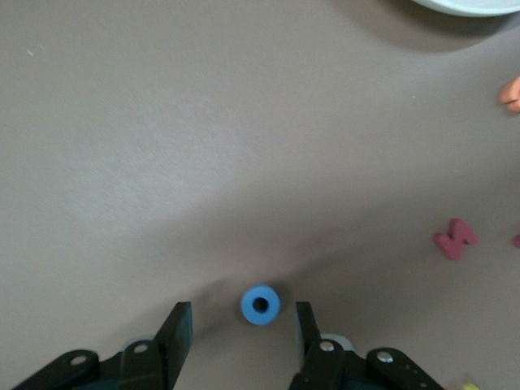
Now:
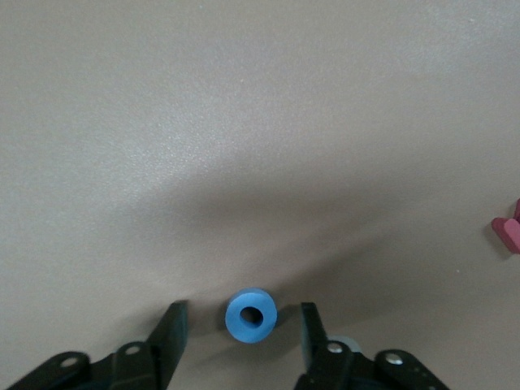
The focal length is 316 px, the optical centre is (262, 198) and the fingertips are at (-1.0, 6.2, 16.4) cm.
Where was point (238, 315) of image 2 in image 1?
[250, 303]
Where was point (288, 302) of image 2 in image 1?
[288, 294]
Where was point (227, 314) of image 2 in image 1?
[242, 303]
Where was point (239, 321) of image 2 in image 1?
[251, 308]
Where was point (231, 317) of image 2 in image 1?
[245, 305]
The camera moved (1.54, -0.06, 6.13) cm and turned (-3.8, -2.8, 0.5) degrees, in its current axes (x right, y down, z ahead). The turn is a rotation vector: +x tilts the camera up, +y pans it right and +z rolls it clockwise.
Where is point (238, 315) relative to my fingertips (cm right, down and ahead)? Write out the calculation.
Same point in image 1: (250, 303)
Lens distortion: small
Corrected for the turn = (250, 303) rotated by (3.8, 2.8, -0.5) degrees = (266, 280)
Parallax in y = 280 - 315 = -35 px
Pixels from centre = 280 - 198 = 82 px
Depth = (focal length * move down - pixels from centre * move ahead) / parallax = (316 * (-0.06) - 82 * 6.13) / (-35) = (-18.96 - 502.66) / (-35) = -521.62 / (-35) = 14.9 cm
Right of the camera = (x - centre x) * depth / focal length = (238 - 262) * 14.9 / 316 = -1.1 cm
Down from the camera = (y - centre y) * depth / focal length = (315 - 198) * 14.9 / 316 = 5.5 cm
Offset = (right, down, depth) - fingertips = (-1.1, 5.5, 14.9) - (-1.0, 6.2, 16.4) = (-0.1, -0.7, -1.5) cm
If I closed now, would that point be between the fingertips? yes
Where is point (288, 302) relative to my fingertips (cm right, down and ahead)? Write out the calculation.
Same point in image 1: (288, 294)
Lens distortion: small
Corrected for the turn = (288, 294) rotated by (3.8, 2.8, -0.5) degrees = (304, 272)
Parallax in y = 272 - 302 = -30 px
Pixels from centre = 272 - 198 = 74 px
Depth = (focal length * move down - pixels from centre * move ahead) / parallax = (316 * (-0.06) - 74 * 6.13) / (-30) = (-18.96 - 453.62) / (-30) = -472.58 / (-30) = 15.8 cm
Right of the camera = (x - centre x) * depth / focal length = (288 - 262) * 15.8 / 316 = 1.3 cm
Down from the camera = (y - centre y) * depth / focal length = (302 - 198) * 15.8 / 316 = 5.2 cm
Offset = (right, down, depth) - fingertips = (1.3, 5.2, 15.8) - (-1.0, 6.2, 16.4) = (2.3, -1.0, -0.6) cm
If I closed now, would that point be between the fingertips? maybe
